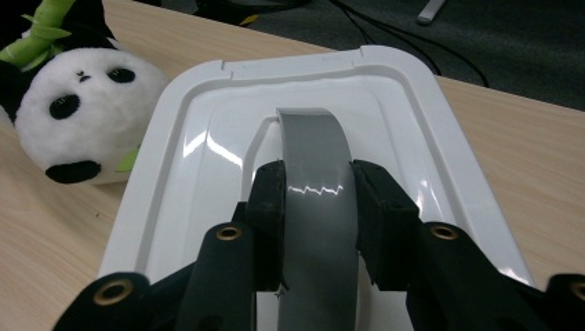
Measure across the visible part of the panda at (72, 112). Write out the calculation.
Actual size: about 12.8 cm
Endpoints: (26, 153), (136, 56)
Size in pixels = sqrt((136 - 26)^2 + (153 - 56)^2) = 147 px
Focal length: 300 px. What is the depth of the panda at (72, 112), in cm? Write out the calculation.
Depth = focal length * actual size / size in pixels = 300 * 12.8 / 147 = 26.1 cm
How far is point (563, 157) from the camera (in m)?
0.289
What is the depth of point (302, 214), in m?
0.098
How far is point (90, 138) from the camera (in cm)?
25.0
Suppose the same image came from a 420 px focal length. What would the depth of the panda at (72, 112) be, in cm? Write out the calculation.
Depth = focal length * actual size / size in pixels = 420 * 12.8 / 147 = 36.6 cm
